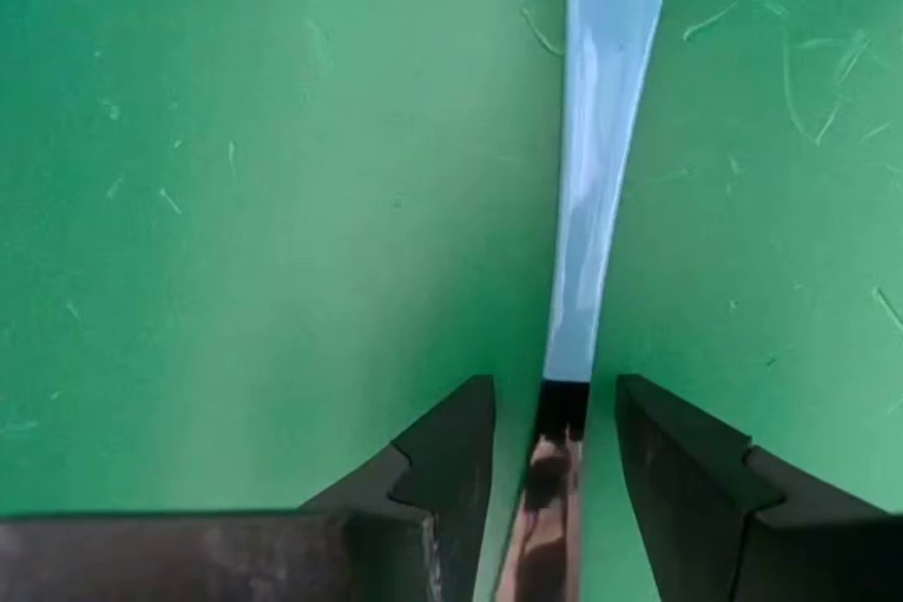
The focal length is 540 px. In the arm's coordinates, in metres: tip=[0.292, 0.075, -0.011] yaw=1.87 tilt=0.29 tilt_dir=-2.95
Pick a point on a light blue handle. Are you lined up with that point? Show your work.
Light blue handle: pixel (599, 153)
Spot straight below the gripper: (566, 401)
Error right in the image: about 0.005 m
Error up in the image: about 0.047 m
Image right, in the arm's axes = (cos(yaw), sin(yaw)) = (cos(1.87), sin(1.87)) = (-0.295, 0.956)
Image up, in the arm's axes = (-sin(yaw), cos(yaw)) = (-0.956, -0.295)
Move = error right * image right + error up * image up = 0.005 * (-0.295, 0.956) + 0.047 * (-0.956, -0.295) = (-0.046, -0.009) m
Target = tip + move = (0.292, 0.075) + (-0.046, -0.009) = (0.246, 0.066) m
Length of the move = sqrt((-0.046)^2 + (-0.009)^2) = 0.047 m
Lined up (within 0.02 m)? 0.047 >= 0.02, so no
